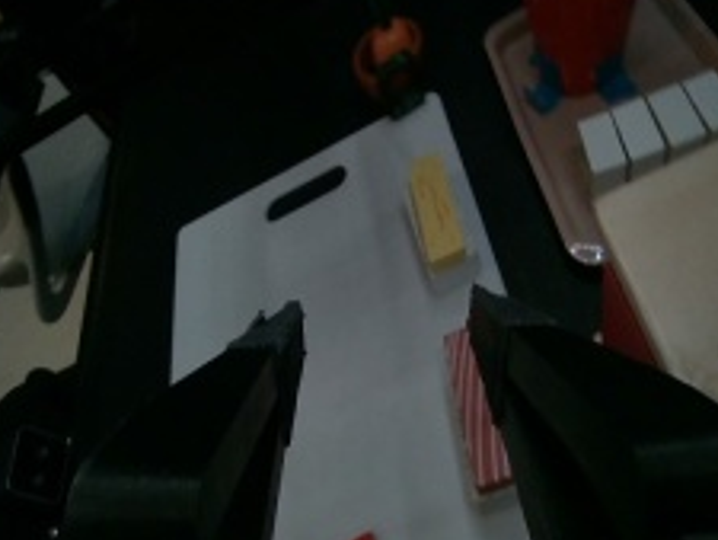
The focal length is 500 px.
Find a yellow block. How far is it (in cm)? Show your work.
Location: (432, 199)
Endpoints: (422, 157), (449, 265)
Apparent size = √((449 − 422)² + (265 − 157)²) = 111 px
True size ≈ 7.4 cm
Depth = focal length × true size ÷ apparent size = 500 × 7.4 ÷ 111 = 33.3 cm
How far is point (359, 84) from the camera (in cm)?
50.0
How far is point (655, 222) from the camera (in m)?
0.21
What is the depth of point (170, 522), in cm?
7.0
